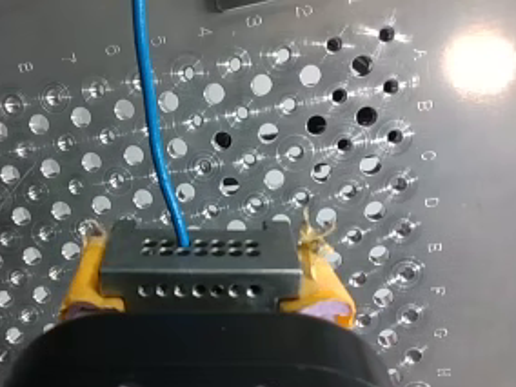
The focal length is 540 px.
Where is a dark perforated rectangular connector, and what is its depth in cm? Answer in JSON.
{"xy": [233, 273], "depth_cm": 11.0}
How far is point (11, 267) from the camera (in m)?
0.268
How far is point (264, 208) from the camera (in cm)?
24.3
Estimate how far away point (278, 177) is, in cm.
23.8
